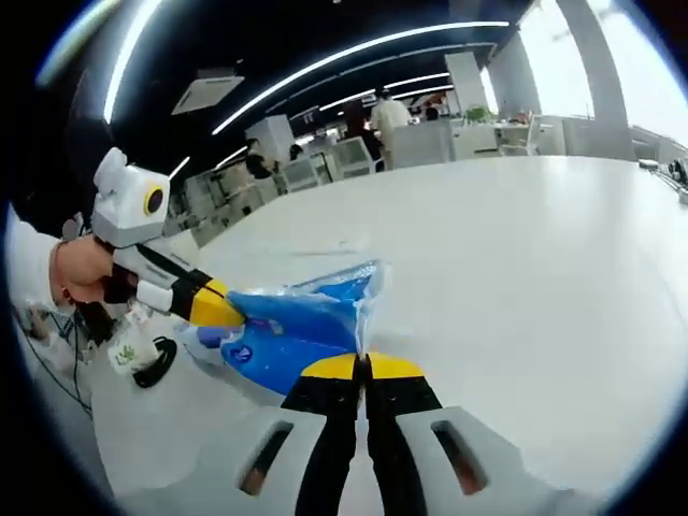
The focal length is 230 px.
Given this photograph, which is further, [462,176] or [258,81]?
[258,81]

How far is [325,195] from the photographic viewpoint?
0.80m

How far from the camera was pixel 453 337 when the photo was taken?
0.553 feet

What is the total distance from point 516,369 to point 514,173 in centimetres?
54.4

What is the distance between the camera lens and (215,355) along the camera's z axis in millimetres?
204

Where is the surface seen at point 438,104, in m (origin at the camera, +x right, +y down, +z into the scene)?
(2.010, -3.564, 4.478)

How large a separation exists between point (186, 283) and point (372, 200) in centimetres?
48.1

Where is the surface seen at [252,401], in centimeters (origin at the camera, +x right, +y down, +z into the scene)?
(-9.4, 13.8, 15.8)

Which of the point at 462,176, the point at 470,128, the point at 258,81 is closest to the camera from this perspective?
the point at 462,176

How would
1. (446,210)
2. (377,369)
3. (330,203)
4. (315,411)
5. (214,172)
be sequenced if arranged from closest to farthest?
(315,411), (377,369), (446,210), (330,203), (214,172)

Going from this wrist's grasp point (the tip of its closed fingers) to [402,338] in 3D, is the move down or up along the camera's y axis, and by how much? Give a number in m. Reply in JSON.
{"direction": "down", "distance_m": 0.021}

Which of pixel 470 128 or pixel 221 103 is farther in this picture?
pixel 221 103

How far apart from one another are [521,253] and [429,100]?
585.3 cm

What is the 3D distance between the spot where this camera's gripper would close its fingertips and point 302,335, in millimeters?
52

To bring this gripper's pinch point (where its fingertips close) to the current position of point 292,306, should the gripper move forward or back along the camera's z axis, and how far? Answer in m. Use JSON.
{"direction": "forward", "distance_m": 0.019}

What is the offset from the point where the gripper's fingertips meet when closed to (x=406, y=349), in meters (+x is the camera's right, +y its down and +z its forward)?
(0.031, 0.027, 0.046)

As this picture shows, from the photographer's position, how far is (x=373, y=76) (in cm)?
432.7

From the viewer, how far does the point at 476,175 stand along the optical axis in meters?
0.52

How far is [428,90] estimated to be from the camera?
14.307 feet

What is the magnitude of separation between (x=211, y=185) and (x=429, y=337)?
5795 mm

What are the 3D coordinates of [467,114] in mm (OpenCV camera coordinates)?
(1614, -1976, 2586)

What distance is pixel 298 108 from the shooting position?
4.86m

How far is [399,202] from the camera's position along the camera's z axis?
49.1cm

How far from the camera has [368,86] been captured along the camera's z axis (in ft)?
14.72

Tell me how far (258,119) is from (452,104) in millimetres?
4847

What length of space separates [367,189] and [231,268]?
0.45 metres
